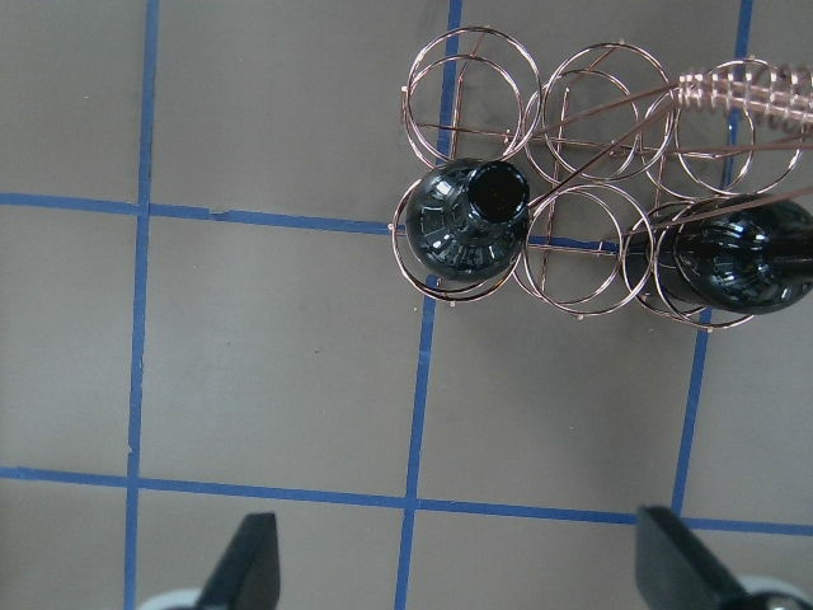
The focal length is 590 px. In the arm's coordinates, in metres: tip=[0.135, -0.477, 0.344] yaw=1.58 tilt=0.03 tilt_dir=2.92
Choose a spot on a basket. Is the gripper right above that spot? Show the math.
Basket: at (750, 92)
Going straight down, the gripper lands at: (422, 346)
Error right in the image ≈ 0.092 m
Error up in the image ≈ 0.119 m
Image right, in the arm's axes = (cos(yaw), sin(yaw)) = (cos(1.58), sin(1.58)) = (-0.009, 1.000)
Image up, in the arm's axes = (-sin(yaw), cos(yaw)) = (-1.000, -0.009)
Move = error right · image right + error up · image up = 0.092 · (-0.009, 1.000) + 0.119 · (-1.000, -0.009) = (-0.120, 0.091) m
Target = tip + move = (0.135, -0.477) + (-0.120, 0.091) = (0.015, -0.386) m
Distance to move = √((-0.120)² + 0.091²) = 0.151 m
Lined up (within 0.02 m)? 0.151 ≥ 0.02, so no
